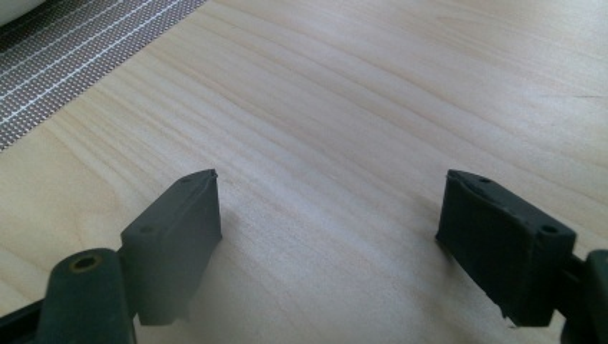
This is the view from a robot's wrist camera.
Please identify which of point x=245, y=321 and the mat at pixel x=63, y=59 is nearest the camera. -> I'd say point x=245, y=321.
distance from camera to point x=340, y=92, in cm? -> Somewhere near 13.4 cm.
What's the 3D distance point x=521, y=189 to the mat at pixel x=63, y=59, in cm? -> Best guess: 20.2 cm.
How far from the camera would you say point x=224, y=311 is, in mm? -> Approximately 92 mm.
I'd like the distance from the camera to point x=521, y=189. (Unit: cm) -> Roughly 11.2 cm from the viewpoint.
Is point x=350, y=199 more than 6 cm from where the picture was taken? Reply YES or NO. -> YES
